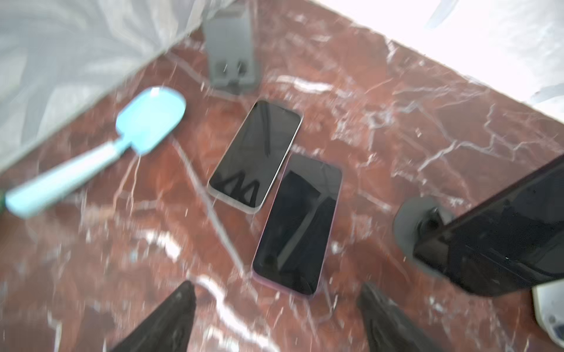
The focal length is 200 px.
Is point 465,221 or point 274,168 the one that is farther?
point 274,168

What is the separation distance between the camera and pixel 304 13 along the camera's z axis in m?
0.380

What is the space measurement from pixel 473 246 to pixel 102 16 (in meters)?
0.533

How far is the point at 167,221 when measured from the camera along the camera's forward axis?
0.228 metres

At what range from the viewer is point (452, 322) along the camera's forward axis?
0.202m

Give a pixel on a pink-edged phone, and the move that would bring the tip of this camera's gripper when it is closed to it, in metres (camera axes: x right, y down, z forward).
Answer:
[297,225], offset (0.027, 0.001, 0.134)

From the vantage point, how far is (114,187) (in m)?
0.240

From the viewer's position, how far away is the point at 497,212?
0.453 feet

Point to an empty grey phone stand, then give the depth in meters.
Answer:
[230, 51], 0.255 meters

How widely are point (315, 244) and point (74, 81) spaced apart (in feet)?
1.435

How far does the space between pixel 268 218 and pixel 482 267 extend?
19.3 centimetres

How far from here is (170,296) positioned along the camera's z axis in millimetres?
82

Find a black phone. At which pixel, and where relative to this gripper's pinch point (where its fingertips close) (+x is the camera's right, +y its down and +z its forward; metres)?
(500, 240), offset (0.168, -0.007, 0.052)

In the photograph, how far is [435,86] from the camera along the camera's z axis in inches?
12.71

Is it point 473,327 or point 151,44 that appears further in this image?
point 151,44

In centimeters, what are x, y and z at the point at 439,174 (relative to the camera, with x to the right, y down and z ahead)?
(21.9, -0.4, 26.4)

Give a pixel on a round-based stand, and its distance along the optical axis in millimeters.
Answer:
[409, 225], 235 millimeters

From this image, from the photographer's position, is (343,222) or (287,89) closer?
(343,222)

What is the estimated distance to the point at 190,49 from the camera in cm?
33.2

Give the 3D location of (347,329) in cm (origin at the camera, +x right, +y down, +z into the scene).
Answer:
(7.2, 14.1, 19.6)

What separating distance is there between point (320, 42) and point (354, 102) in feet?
0.434

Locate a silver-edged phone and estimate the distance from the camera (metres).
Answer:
(256,157), 0.254 metres
